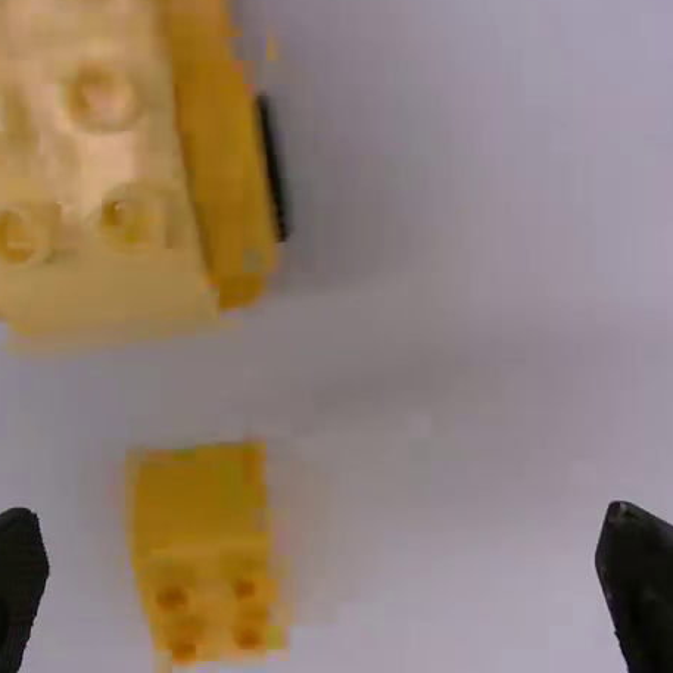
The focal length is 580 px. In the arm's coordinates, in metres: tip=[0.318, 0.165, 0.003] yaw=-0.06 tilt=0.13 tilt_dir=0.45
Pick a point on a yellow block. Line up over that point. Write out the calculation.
Yellow block: at (201, 555)
Spot straight below the gripper: (300, 414)
Error right in the picture ≈ -0.022 m
Error up in the picture ≈ -0.017 m
Picture right, in the arm's axes = (cos(yaw), sin(yaw)) = (cos(-0.06), sin(-0.06)) = (0.998, -0.060)
Picture up, in the arm's axes = (-sin(yaw), cos(yaw)) = (0.060, 0.998)
Move = error right × picture right + error up × picture up = -0.022 × (0.998, -0.060) + (-0.017) × (0.060, 0.998) = (-0.023, -0.016) m
Goal = tip + move = (0.318, 0.165) + (-0.023, -0.016) = (0.295, 0.149) m
Length of the move = √((-0.023)² + (-0.016)²) = 0.028 m
Lined up to begin with (within 0.02 m)? 0.028 ≥ 0.02, so no
